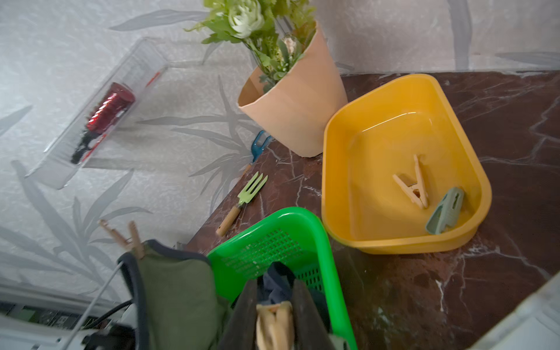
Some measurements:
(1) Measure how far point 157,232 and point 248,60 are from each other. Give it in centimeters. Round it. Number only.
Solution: 59
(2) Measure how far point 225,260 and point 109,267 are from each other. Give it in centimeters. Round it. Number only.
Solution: 56
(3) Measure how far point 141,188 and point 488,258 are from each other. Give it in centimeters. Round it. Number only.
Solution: 72
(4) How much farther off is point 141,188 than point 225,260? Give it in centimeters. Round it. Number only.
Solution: 25
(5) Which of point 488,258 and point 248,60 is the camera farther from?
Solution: point 248,60
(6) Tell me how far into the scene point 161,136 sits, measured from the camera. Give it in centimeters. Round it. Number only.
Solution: 56
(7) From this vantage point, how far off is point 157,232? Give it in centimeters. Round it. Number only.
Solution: 66
